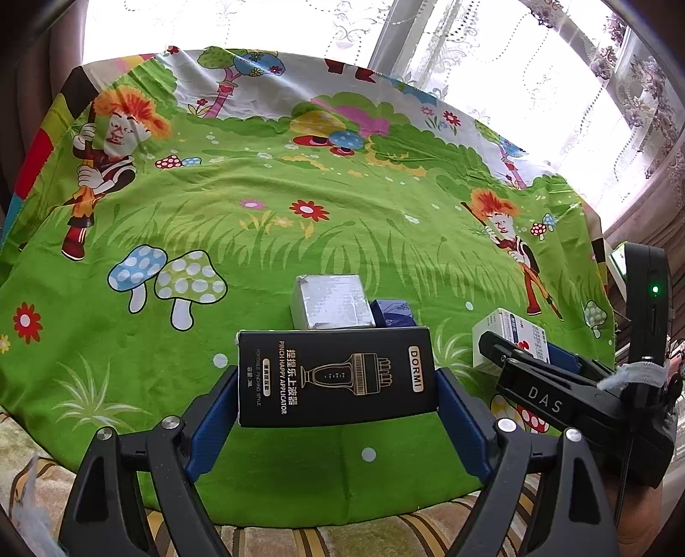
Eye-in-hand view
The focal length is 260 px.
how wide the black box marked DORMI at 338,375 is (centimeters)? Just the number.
3.7
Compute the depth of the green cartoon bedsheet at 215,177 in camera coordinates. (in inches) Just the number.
10.1
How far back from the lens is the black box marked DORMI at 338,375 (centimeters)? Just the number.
9.8
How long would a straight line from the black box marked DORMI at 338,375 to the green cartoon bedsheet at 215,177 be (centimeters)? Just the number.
26.9
